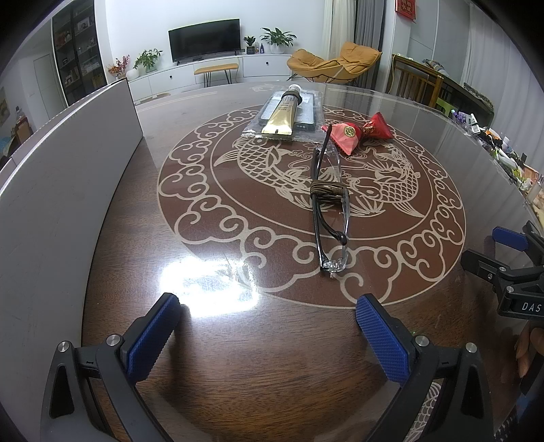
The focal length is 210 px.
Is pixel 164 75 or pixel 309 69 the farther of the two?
pixel 164 75

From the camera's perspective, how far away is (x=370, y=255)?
133mm

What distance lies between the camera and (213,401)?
82 millimetres

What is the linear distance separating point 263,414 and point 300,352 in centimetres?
4.1

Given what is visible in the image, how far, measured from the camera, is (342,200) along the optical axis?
6.06 inches

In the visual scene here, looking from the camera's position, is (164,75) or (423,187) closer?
(423,187)

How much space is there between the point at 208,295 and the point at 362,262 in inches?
4.00

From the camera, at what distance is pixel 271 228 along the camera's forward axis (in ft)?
0.48

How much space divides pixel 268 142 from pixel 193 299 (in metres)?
0.18

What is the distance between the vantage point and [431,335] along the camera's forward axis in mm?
96

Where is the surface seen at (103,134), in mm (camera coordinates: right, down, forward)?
(-167, -102, 147)

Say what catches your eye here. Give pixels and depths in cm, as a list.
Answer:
- fish medallion (442,190): 18.2 cm

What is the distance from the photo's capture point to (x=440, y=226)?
0.15 metres

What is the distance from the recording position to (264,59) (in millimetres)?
1995

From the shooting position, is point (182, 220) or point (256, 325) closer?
point (256, 325)

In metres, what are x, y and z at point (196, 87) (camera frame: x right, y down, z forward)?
(-0.943, -1.983, 2.191)

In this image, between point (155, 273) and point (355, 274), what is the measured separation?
0.13 metres

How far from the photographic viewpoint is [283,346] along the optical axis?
101 mm
